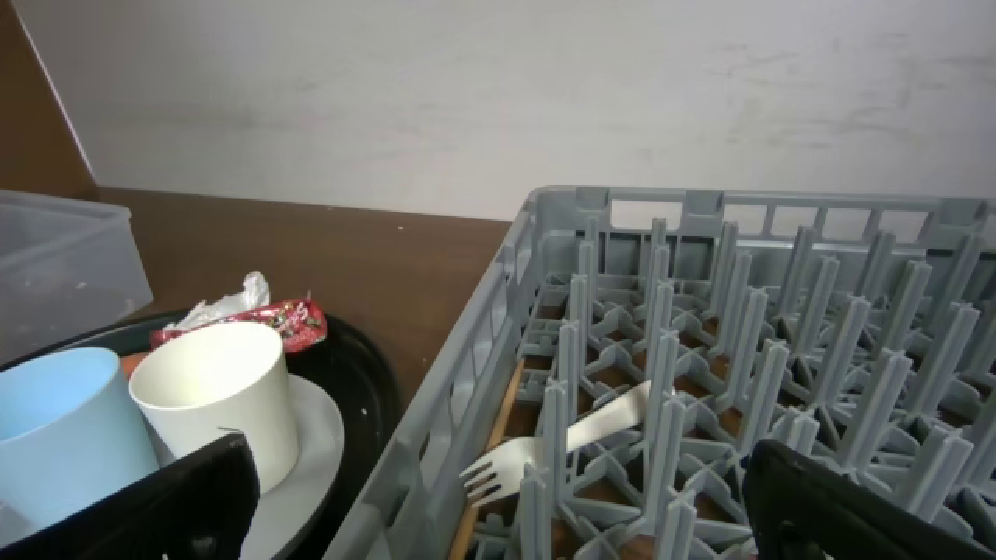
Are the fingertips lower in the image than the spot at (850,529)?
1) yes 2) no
2) no
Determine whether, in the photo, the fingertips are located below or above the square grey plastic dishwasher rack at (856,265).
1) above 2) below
2) below
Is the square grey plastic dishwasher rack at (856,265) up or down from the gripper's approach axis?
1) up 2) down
2) down
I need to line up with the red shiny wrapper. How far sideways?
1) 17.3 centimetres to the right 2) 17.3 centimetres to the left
2) 17.3 centimetres to the left
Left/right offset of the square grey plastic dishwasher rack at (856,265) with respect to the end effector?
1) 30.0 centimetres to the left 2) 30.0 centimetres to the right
2) 30.0 centimetres to the right
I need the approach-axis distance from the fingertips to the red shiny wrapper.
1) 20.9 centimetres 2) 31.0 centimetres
2) 31.0 centimetres
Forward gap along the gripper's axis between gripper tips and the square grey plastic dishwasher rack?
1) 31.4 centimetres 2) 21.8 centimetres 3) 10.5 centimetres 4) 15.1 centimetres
1) 31.4 centimetres
